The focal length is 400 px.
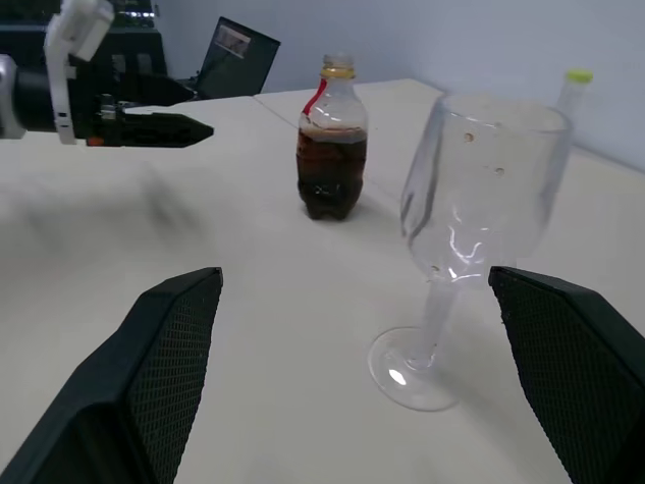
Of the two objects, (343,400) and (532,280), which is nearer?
(532,280)

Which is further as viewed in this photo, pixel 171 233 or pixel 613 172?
pixel 613 172

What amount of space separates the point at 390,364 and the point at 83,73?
309mm

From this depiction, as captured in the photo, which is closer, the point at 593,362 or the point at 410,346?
the point at 593,362

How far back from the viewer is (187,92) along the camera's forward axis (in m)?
0.378

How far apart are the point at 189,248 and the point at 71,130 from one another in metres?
0.130

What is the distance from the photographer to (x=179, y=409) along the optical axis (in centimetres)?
7.2

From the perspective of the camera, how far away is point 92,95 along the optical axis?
29.9 centimetres

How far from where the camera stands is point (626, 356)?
0.062m

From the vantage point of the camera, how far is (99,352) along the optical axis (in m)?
0.062

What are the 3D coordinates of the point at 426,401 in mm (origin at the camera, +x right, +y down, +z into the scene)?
(66, 102, 254)

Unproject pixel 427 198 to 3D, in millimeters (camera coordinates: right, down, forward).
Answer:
(48, -20, 184)

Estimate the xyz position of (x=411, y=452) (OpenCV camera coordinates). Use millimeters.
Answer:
(51, 121, 228)

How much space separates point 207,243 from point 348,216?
0.147m

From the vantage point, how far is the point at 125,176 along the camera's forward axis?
440 mm

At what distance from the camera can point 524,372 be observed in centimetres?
8.8

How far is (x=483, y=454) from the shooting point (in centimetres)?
22.9

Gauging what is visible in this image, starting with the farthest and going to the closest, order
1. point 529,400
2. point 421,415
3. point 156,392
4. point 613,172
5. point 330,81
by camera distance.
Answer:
point 613,172, point 330,81, point 421,415, point 529,400, point 156,392

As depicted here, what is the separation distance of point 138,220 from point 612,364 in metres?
0.389

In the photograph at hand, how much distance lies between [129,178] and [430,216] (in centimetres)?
37.0

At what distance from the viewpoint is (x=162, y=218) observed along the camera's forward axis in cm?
38.4

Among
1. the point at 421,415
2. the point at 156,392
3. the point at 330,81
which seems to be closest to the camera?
the point at 156,392

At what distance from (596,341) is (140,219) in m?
0.386
